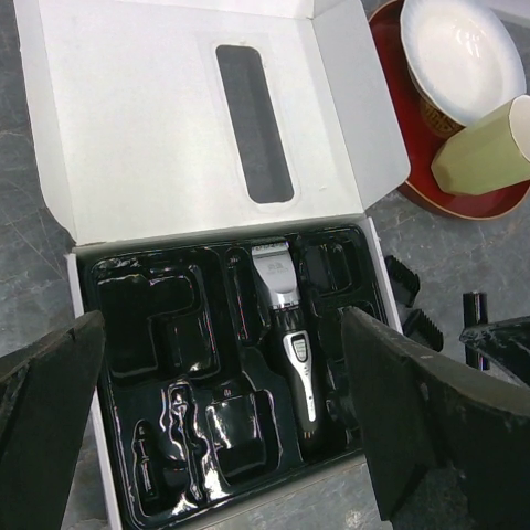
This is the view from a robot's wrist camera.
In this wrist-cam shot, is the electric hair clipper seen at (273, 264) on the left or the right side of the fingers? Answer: right
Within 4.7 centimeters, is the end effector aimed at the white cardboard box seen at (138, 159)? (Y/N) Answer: N
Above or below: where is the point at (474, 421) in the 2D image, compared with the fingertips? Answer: below
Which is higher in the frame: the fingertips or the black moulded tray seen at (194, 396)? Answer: the fingertips
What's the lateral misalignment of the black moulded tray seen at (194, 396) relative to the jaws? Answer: 2.2 centimeters left
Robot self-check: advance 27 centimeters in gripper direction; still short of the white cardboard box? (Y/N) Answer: N
